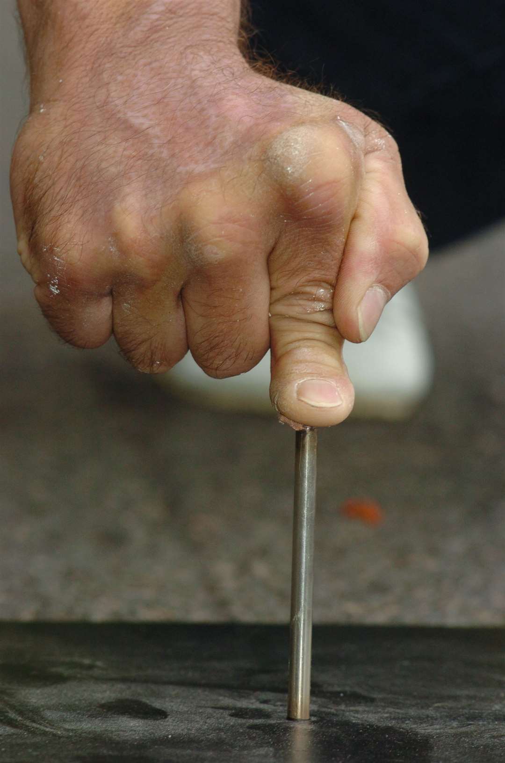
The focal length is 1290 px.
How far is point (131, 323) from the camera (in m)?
0.348
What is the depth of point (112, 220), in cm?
32.7
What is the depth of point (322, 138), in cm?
31.2
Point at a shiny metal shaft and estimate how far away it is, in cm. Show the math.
Position in the image: (301, 575)
Edge pixels: (297, 719), (308, 426)
Size in pixels = √((308 - 297)² + (719 - 426)²) = 293 px
Real size ≈ 7.6 cm
Depth = focal length · real size / size in pixels = 1290 · 7.6 / 293 = 33.5 cm
